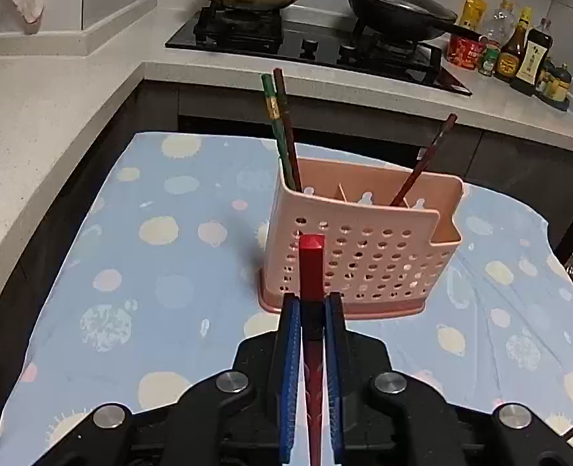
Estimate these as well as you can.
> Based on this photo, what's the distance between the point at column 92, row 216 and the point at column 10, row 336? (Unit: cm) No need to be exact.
18 centimeters
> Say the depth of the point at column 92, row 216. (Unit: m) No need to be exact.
0.45 meters
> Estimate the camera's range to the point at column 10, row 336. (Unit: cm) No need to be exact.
34 centimeters
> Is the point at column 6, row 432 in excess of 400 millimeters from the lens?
no
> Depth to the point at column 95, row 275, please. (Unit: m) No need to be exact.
0.39 meters
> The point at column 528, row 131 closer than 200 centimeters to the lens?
yes
